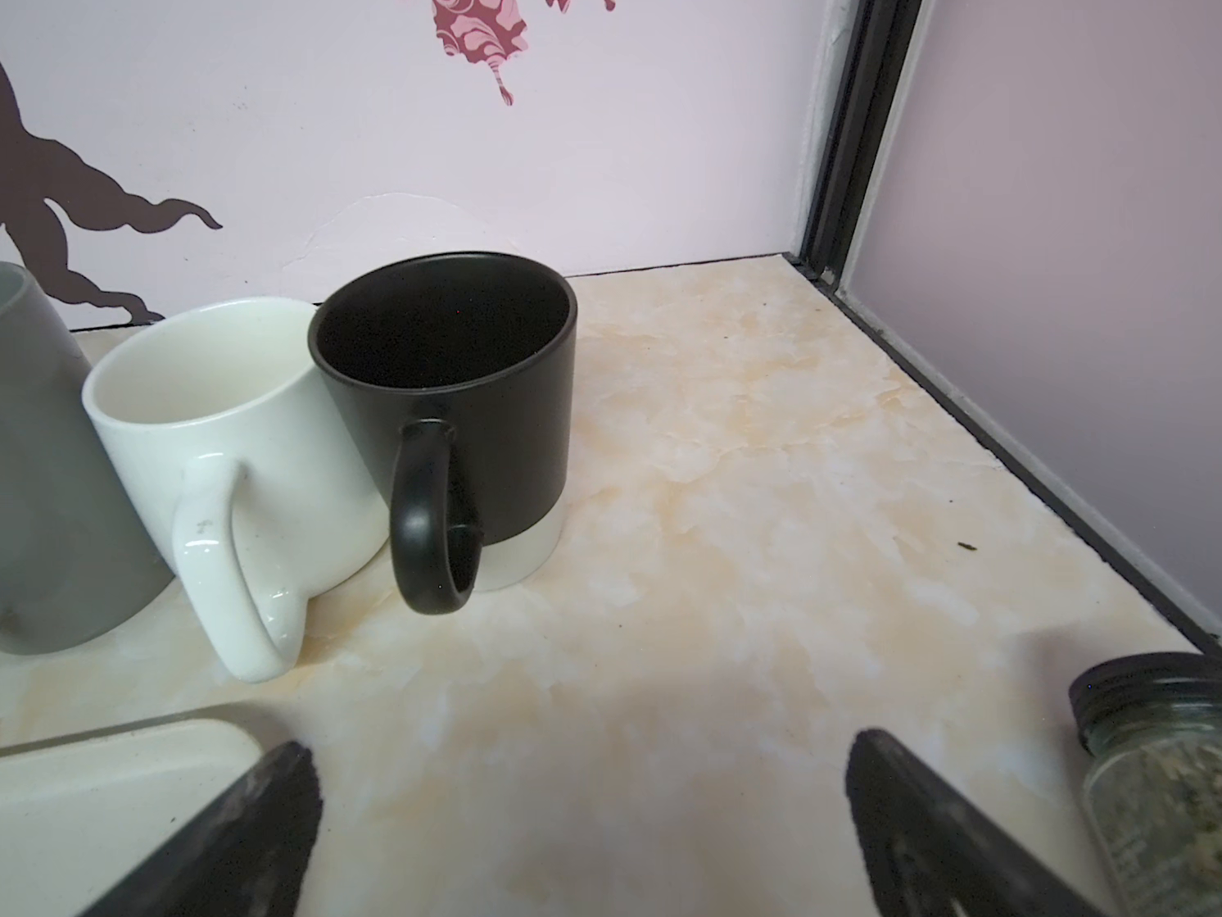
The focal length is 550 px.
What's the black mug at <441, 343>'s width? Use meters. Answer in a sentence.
The real-world width of the black mug at <441, 343> is close to 0.071 m.
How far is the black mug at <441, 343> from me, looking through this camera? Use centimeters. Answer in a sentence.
From where the picture was taken, the black mug at <441, 343> is about 22.3 cm away.
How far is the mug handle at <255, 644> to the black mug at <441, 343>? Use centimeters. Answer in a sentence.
Taking depth into account, the mug handle at <255, 644> and the black mug at <441, 343> are 11.9 cm apart.
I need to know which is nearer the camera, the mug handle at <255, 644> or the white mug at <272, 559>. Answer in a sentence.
Of the mug handle at <255, 644> and the white mug at <272, 559>, the camera is closer to the mug handle.
